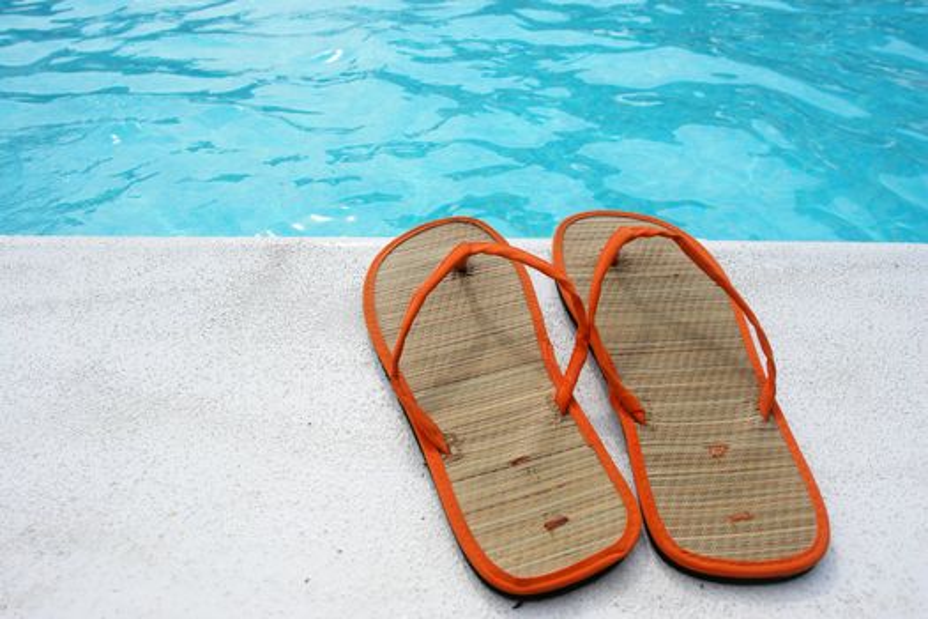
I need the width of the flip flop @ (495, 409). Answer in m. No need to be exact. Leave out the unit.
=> 0.10
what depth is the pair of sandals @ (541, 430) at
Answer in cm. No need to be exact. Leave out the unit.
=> 41
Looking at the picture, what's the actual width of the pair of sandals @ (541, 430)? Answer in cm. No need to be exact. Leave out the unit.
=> 21
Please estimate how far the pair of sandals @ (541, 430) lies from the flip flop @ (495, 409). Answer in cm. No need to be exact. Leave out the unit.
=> 3
